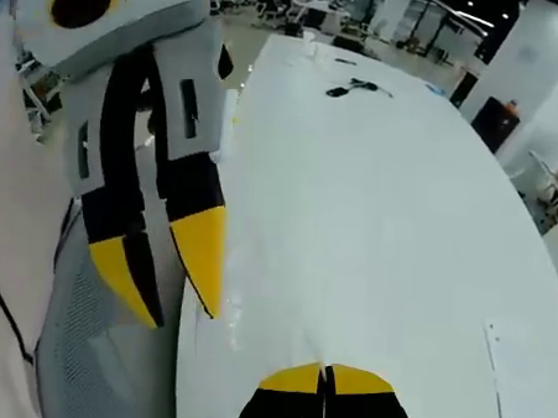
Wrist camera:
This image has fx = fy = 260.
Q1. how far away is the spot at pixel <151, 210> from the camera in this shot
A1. Roughly 36.0 centimeters.

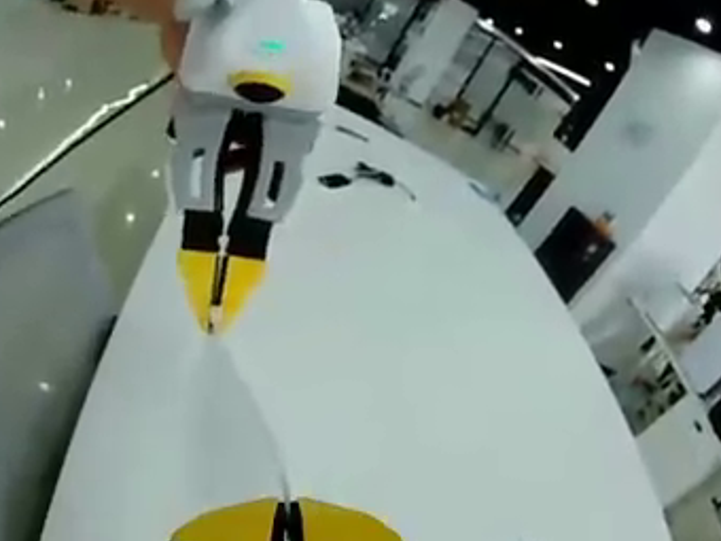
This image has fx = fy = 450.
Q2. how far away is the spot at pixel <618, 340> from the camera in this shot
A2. Roughly 276.0 centimeters.

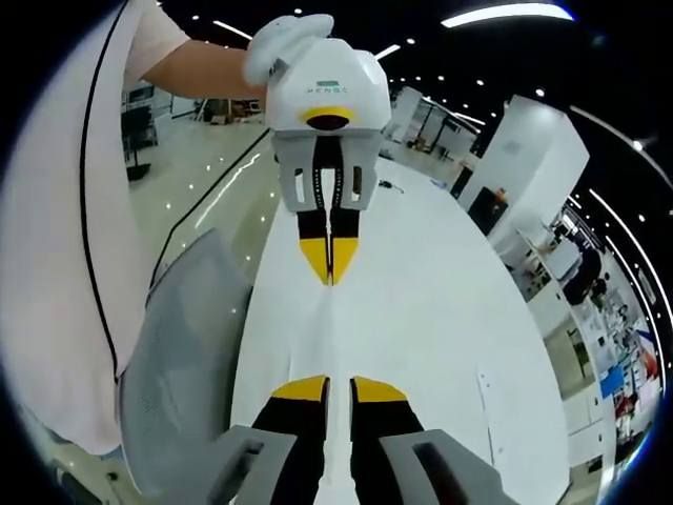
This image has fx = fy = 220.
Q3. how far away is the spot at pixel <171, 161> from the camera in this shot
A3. Roughly 245.6 centimeters.

